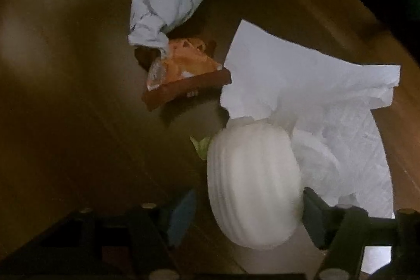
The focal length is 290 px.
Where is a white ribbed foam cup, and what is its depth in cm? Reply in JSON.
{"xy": [253, 186], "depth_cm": 12.5}
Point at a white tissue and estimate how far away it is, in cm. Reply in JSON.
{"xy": [317, 103], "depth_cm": 19.2}
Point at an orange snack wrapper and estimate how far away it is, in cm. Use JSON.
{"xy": [182, 73], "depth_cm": 16.2}
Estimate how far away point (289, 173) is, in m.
0.128
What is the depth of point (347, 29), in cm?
21.9
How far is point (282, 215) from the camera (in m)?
0.124
